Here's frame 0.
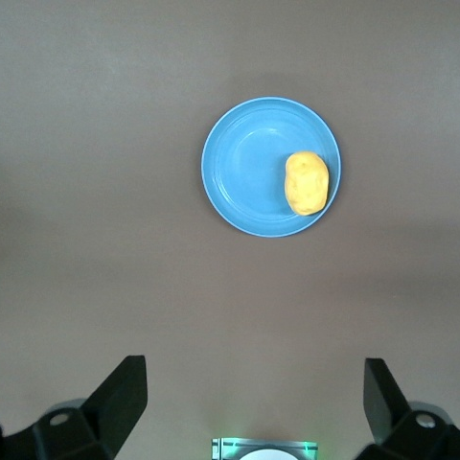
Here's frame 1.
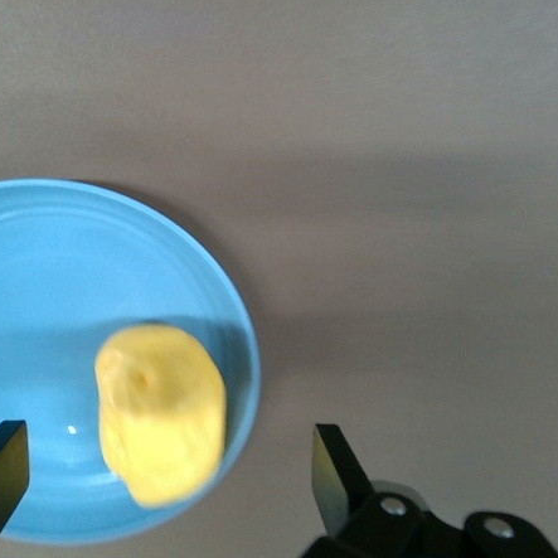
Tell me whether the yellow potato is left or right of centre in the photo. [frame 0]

right

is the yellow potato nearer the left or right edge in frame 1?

left

